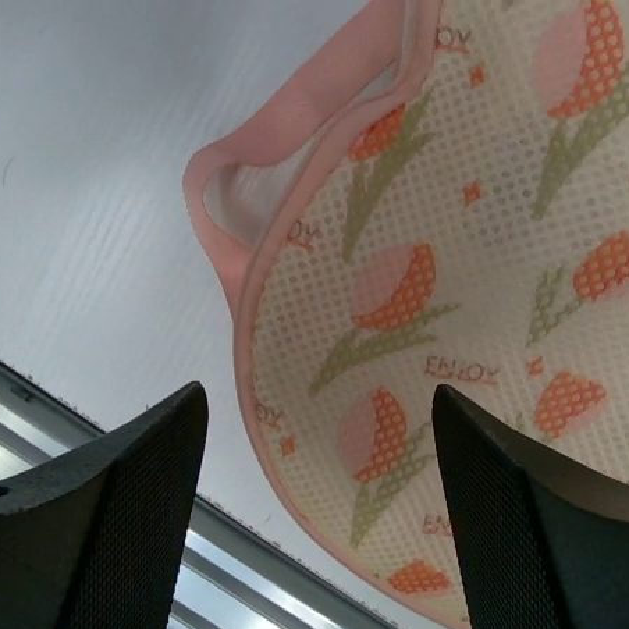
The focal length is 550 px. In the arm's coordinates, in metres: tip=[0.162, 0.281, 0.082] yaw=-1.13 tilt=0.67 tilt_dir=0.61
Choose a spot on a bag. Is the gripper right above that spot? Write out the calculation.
Bag: at (547, 237)
Going straight down, the gripper lands at: (325, 377)
Error right in the image ≈ 0.062 m
Error up in the image ≈ 0.044 m
Image right, in the arm's axes = (cos(yaw), sin(yaw)) = (cos(-1.13), sin(-1.13)) = (0.427, -0.904)
Image up, in the arm's axes = (-sin(yaw), cos(yaw)) = (0.904, 0.427)
Move = error right · image right + error up · image up = 0.062 · (0.427, -0.904) + 0.044 · (0.904, 0.427) = (0.066, -0.037) m
New position = tip + move = (0.162, 0.281) + (0.066, -0.037) = (0.228, 0.244) m
Distance to move = √(0.066² + (-0.037)²) = 0.076 m
Lined up (within 0.02 m)? 0.076 ≥ 0.02, so no
